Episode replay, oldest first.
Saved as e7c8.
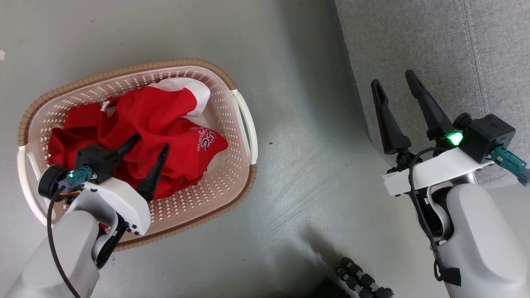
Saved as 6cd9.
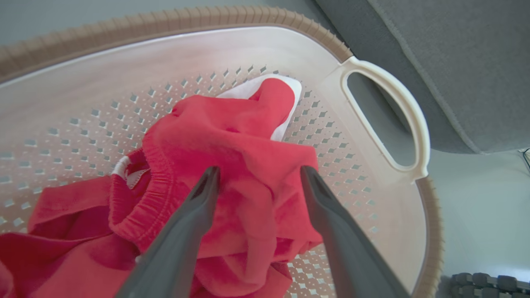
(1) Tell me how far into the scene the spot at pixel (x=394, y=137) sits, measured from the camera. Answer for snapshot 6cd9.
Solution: 407mm
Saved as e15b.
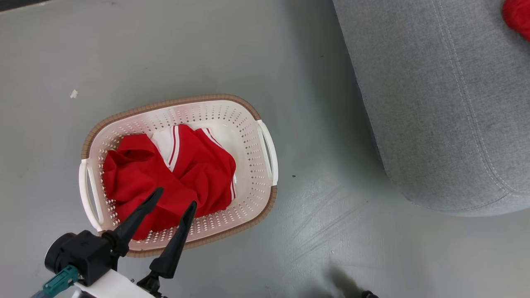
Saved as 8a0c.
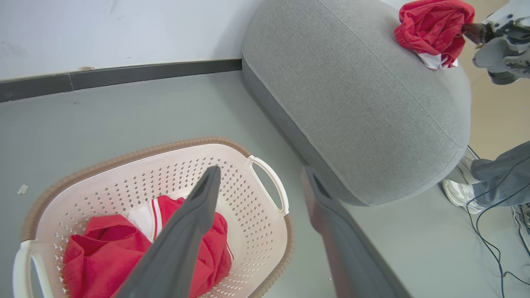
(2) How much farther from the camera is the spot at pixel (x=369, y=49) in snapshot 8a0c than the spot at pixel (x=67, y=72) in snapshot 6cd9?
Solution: 278mm
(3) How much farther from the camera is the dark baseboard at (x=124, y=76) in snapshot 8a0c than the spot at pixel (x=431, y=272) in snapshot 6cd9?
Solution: 333mm
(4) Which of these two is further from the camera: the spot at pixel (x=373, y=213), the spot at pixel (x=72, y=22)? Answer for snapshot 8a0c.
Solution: the spot at pixel (x=373, y=213)
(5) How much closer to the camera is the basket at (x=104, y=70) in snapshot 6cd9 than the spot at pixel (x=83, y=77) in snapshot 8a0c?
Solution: 308mm
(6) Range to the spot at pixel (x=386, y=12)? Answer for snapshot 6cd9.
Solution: 284mm
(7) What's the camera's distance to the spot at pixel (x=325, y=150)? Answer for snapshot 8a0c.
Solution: 470mm
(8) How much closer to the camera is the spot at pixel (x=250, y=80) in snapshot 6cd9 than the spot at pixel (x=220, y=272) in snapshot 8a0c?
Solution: 146mm
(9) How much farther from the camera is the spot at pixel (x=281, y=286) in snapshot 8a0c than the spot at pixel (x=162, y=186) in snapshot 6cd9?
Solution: 276mm
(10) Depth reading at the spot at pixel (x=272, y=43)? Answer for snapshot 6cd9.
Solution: 152mm
